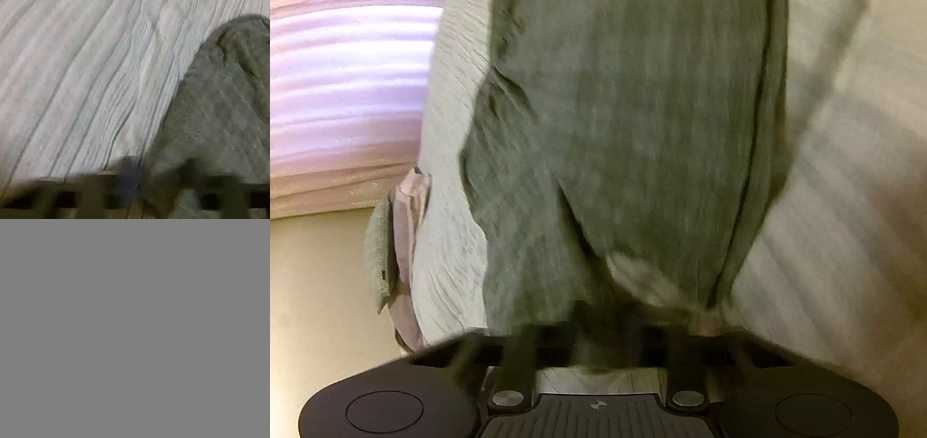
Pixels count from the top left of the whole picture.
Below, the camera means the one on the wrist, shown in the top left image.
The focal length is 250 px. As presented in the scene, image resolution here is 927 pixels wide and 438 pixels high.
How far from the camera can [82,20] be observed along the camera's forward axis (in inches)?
6.07

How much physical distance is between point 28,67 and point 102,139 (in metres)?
0.060

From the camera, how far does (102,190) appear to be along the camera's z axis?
9.3 centimetres

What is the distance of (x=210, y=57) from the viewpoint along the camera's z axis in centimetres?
21.6

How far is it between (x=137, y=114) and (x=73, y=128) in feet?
0.149

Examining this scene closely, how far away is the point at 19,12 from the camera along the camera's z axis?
0.130m

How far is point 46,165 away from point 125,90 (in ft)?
0.229

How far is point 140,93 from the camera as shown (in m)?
0.170

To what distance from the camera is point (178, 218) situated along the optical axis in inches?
6.21

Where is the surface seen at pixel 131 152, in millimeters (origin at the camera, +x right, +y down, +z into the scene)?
(-2, 27, 155)

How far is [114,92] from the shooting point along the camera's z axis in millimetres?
159

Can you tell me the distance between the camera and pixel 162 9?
20.2 centimetres

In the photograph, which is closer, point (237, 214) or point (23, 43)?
point (237, 214)

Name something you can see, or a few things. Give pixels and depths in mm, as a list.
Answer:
- striped white bedspread [34,23]: 135 mm

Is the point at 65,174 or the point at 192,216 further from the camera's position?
the point at 192,216

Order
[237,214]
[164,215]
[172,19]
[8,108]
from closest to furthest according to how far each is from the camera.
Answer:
1. [237,214]
2. [8,108]
3. [164,215]
4. [172,19]

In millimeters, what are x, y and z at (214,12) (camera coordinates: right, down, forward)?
(84, -105, 246)

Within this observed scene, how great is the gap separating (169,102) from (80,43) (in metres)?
0.077
